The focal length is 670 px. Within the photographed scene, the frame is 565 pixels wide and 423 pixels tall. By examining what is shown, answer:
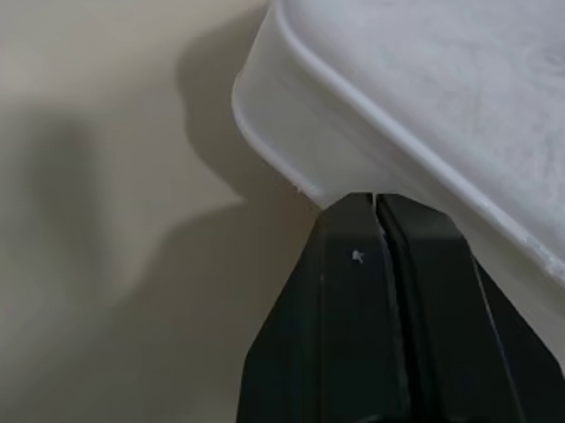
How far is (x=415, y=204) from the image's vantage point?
0.09 m

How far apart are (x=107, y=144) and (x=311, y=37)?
0.162ft

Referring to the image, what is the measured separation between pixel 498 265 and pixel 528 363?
3.3 centimetres

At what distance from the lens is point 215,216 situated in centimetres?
12.7

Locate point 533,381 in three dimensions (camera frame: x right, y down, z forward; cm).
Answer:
(2.4, 1.6, 6.2)

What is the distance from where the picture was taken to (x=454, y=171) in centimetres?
9.3

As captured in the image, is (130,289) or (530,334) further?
(130,289)

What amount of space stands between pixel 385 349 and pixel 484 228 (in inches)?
1.44

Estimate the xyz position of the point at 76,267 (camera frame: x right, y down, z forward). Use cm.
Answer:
(-3.4, 0.9, 11.4)

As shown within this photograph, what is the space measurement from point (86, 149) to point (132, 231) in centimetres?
1.9

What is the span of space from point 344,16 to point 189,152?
0.150 feet

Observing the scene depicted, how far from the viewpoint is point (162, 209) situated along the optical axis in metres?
0.12

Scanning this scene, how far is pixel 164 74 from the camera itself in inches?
5.58

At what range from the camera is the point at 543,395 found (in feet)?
0.20

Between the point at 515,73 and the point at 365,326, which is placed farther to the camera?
the point at 515,73

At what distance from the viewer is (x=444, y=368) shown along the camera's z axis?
61 millimetres

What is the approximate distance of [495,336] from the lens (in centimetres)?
6.4

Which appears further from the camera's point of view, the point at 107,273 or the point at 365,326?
the point at 107,273

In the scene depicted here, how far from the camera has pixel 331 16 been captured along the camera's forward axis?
101mm

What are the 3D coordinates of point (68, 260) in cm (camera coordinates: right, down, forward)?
(-3.6, 0.8, 11.5)

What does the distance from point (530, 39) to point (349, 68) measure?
0.04 meters
